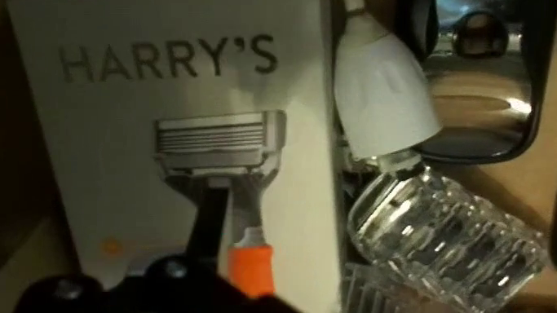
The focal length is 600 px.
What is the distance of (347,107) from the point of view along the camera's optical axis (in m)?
0.211

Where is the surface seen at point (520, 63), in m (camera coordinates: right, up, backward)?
(0.089, 0.034, -0.217)

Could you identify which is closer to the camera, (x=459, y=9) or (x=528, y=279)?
(x=459, y=9)

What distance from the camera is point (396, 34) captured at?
224 mm

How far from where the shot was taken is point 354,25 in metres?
0.210

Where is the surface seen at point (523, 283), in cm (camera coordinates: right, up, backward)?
(11.1, -5.7, -27.3)

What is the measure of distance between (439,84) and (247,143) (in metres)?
0.075

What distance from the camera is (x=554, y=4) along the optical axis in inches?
8.19

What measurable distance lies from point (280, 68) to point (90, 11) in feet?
0.225

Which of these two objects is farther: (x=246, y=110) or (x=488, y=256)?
(x=488, y=256)

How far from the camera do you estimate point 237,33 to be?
8.12 inches

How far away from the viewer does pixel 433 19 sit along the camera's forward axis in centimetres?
21.3

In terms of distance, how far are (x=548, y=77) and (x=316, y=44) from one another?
103 mm

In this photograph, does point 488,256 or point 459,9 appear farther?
point 488,256

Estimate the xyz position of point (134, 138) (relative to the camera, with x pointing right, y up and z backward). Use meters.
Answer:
(-0.054, 0.007, -0.225)

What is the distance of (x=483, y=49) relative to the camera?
8.49 inches

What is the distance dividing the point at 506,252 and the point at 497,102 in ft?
0.257

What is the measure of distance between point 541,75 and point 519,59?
0.011m

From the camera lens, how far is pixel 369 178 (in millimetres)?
252

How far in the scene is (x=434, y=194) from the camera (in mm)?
254

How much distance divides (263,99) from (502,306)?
0.528 feet
